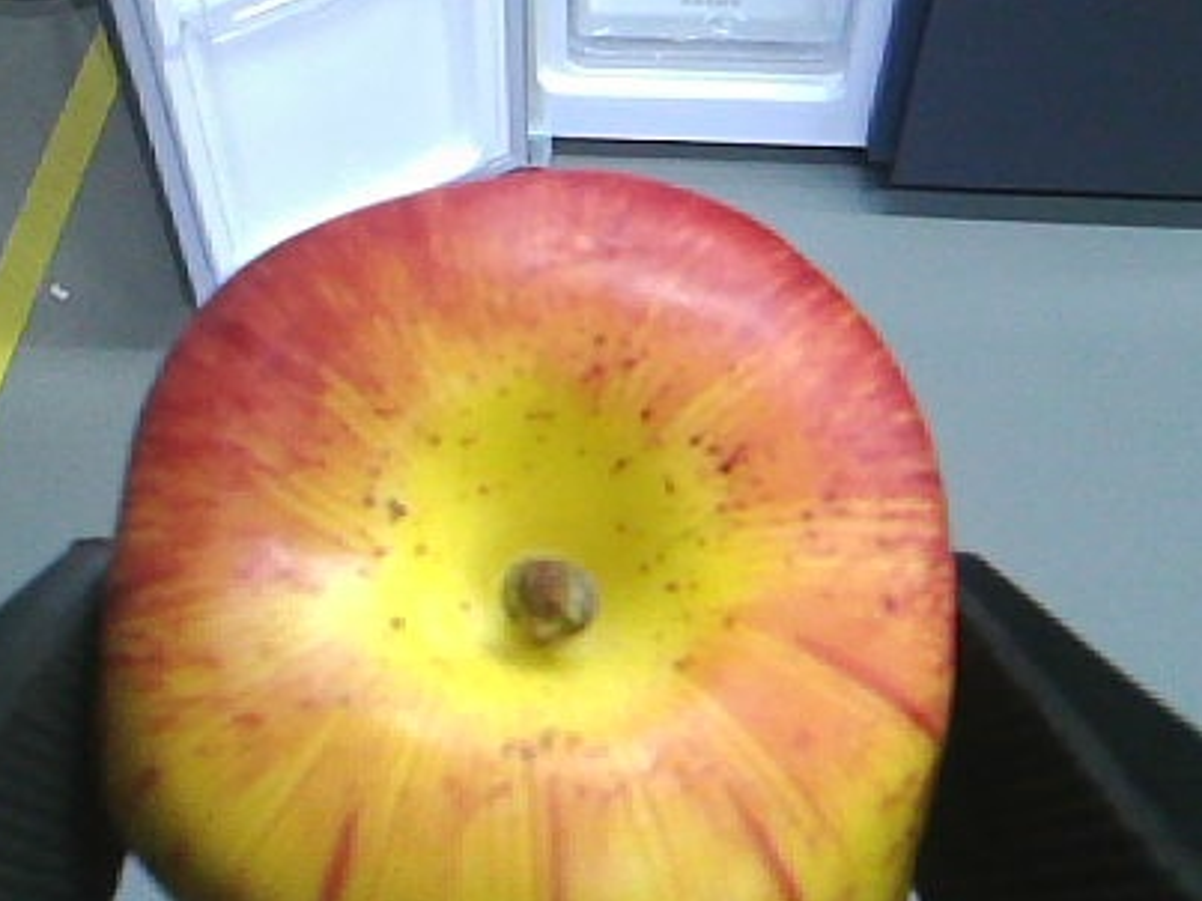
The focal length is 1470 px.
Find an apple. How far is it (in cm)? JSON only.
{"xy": [526, 672], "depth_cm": 10.0}
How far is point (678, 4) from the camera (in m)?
1.533
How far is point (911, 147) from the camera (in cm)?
149.9
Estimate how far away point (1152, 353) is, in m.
1.432
